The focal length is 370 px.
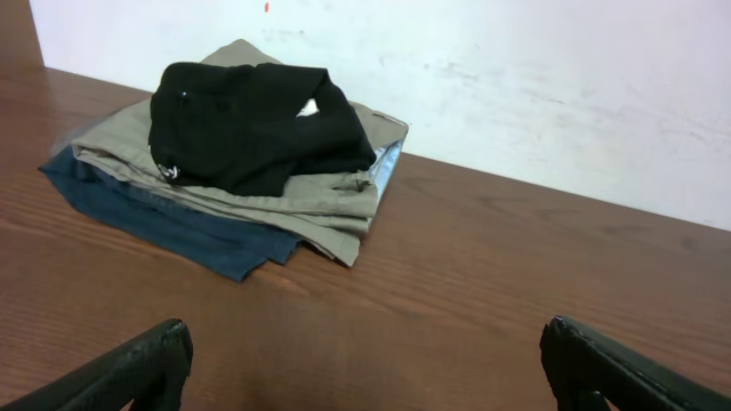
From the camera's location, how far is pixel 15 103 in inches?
18.46

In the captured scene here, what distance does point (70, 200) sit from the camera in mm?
329

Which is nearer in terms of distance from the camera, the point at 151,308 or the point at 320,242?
the point at 151,308

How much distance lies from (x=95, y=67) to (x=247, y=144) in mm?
436

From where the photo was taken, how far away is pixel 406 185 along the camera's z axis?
1.702 ft

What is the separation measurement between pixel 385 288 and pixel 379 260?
3.8 centimetres

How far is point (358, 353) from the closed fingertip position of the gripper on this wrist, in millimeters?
200

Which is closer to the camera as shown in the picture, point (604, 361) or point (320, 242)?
point (604, 361)

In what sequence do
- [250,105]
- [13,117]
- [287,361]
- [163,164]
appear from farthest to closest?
[13,117], [250,105], [163,164], [287,361]

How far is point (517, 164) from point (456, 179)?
0.117 meters

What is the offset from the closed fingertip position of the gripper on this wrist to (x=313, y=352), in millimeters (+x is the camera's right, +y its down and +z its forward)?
(-40, 73, 177)

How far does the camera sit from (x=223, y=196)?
1.075 feet

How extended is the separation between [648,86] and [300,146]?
0.513 m

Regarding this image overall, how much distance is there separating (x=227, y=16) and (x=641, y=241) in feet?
2.240

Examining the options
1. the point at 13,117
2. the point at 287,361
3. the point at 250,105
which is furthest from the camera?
the point at 13,117

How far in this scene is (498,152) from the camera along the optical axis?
596mm

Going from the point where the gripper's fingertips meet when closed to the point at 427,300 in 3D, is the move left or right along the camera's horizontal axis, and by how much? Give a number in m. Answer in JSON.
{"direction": "right", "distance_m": 0.056}

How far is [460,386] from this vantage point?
0.276 meters

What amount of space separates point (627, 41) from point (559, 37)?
93 mm

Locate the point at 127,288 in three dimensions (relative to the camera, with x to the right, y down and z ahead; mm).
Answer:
(-184, 62, 281)

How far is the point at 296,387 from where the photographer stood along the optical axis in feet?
0.812

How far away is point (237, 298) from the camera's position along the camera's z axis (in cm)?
29.7

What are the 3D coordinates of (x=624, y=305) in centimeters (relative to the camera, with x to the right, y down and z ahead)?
(28.1, 10.9, 40.4)

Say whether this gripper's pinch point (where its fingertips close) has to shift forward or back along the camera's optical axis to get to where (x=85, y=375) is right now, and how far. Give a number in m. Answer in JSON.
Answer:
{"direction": "back", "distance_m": 0.032}

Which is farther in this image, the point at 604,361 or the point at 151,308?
the point at 151,308

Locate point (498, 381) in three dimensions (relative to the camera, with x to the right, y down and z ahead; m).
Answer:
(0.101, 0.136, 0.287)

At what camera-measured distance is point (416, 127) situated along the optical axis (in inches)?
23.12
